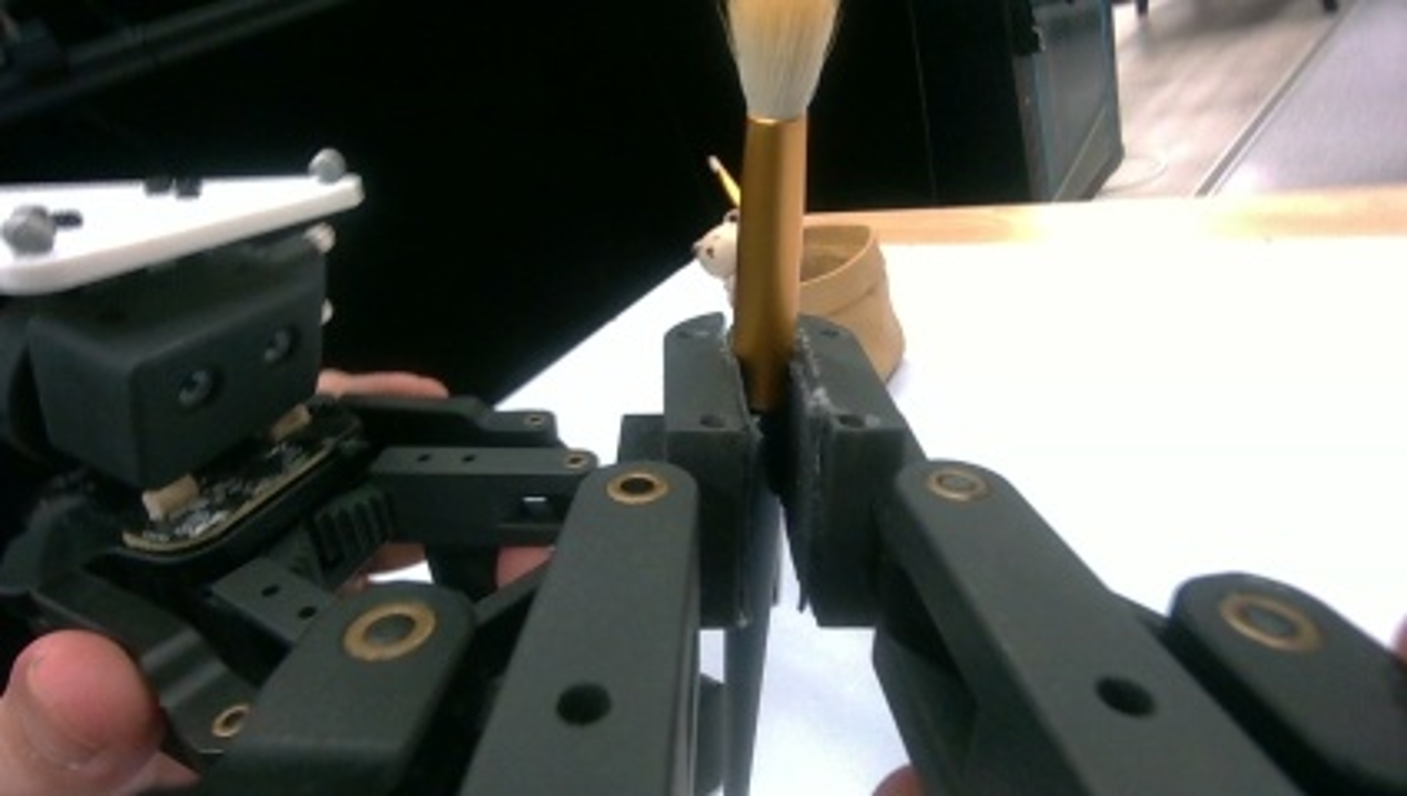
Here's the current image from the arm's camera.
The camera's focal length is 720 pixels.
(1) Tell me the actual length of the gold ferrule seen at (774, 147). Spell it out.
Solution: four centimetres
